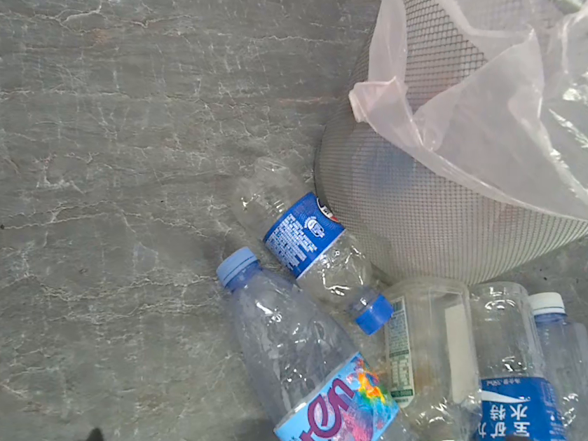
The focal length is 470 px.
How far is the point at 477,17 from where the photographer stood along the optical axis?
211 millimetres

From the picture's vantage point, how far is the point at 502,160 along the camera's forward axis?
0.750 feet

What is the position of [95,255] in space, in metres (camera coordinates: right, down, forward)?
(-0.156, 0.025, 0.372)

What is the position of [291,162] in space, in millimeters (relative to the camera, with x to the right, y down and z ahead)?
(-3, -54, 464)

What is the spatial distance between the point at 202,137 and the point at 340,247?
0.555ft

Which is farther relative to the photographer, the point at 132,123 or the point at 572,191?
the point at 132,123

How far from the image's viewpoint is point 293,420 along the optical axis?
1.029 ft

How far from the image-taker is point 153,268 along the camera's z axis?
380 millimetres

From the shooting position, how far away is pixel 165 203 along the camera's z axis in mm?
407

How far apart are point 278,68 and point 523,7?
34.2 centimetres

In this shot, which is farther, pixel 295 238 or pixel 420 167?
pixel 295 238

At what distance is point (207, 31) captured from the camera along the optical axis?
50.5 cm

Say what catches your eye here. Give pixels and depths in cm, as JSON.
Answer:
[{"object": "light-blue label", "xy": [329, 419], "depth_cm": 32.2}]

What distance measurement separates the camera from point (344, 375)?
342 millimetres

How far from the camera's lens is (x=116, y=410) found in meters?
0.333

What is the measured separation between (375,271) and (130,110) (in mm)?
264

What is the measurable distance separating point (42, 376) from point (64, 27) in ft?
1.009

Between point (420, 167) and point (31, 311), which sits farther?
point (31, 311)
